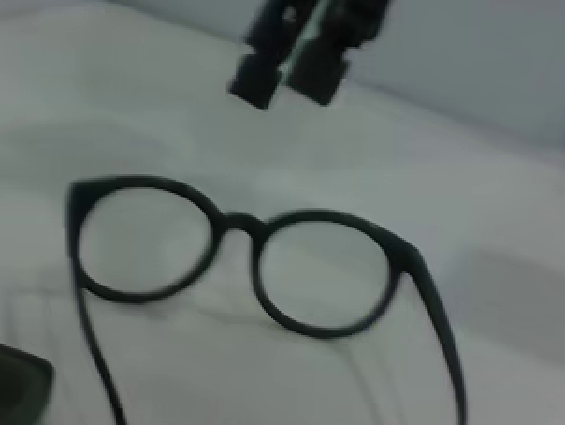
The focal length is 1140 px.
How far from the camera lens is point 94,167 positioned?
600 millimetres

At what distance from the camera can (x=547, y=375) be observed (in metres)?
0.51

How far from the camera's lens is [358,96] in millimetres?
892

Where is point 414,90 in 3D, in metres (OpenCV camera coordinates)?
(0.102, -0.095, 0.919)

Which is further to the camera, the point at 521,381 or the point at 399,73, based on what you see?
the point at 399,73

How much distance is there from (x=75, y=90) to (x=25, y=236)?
23.8 cm

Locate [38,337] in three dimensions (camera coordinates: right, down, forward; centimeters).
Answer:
(-9.1, 4.7, 41.9)

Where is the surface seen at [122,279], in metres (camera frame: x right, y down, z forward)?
(-0.068, 0.029, 0.485)

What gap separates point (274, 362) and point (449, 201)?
0.28m

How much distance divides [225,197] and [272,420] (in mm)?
218

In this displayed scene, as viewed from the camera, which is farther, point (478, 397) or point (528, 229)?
point (528, 229)

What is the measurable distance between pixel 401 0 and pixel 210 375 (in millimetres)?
538

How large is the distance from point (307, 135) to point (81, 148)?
0.616ft

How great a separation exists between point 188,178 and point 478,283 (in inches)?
6.41

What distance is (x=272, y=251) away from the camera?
0.56 m

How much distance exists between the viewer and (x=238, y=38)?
948 mm

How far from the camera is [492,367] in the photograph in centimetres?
50.2

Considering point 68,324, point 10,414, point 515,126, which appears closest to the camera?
point 10,414

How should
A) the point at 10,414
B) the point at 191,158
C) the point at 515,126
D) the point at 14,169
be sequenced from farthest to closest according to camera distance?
1. the point at 515,126
2. the point at 191,158
3. the point at 14,169
4. the point at 10,414

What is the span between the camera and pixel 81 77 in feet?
2.45

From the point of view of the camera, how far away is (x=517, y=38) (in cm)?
88.6

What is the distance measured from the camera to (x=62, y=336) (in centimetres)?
42.6

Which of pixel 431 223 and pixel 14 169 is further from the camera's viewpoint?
pixel 431 223
